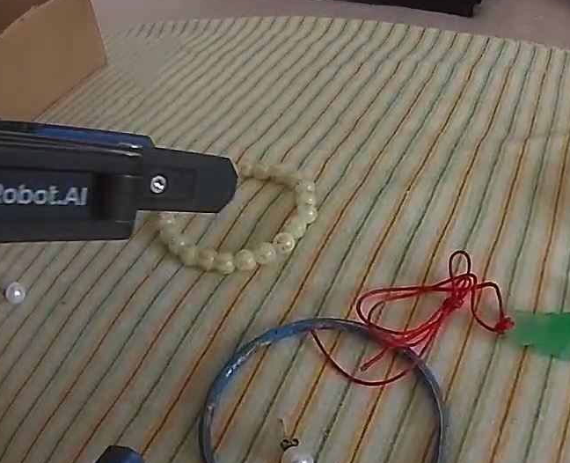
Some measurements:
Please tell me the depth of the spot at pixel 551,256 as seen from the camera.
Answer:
17 cm
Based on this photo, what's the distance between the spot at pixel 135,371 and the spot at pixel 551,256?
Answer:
15 cm
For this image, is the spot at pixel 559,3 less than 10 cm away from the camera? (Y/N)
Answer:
N
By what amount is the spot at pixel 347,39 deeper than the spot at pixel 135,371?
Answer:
14 cm
